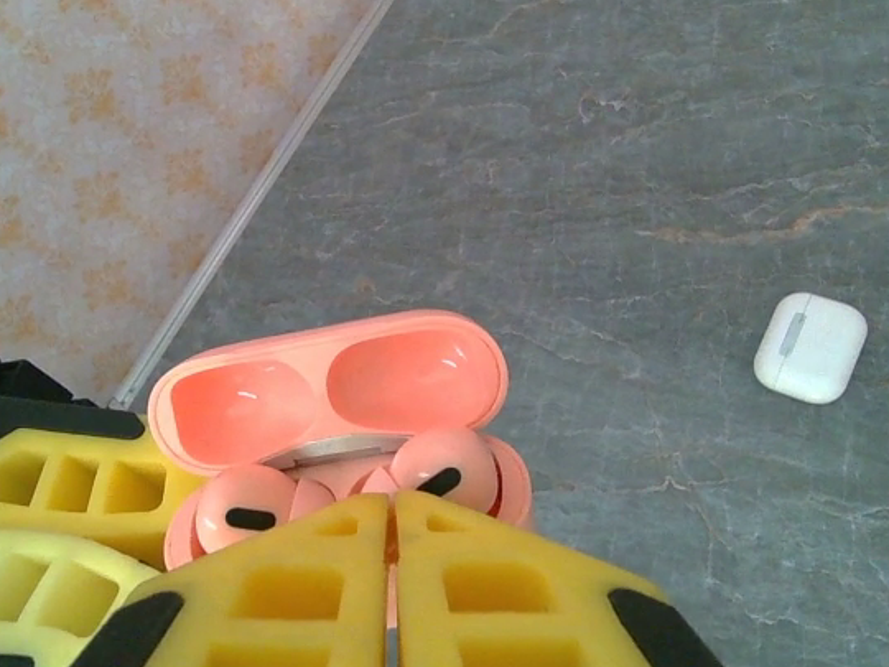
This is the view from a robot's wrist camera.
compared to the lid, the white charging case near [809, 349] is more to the right in this shot.
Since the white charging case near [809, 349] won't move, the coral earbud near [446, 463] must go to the right in the image to meet it.
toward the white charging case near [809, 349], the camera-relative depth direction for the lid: farther
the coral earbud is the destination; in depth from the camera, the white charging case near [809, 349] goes closer
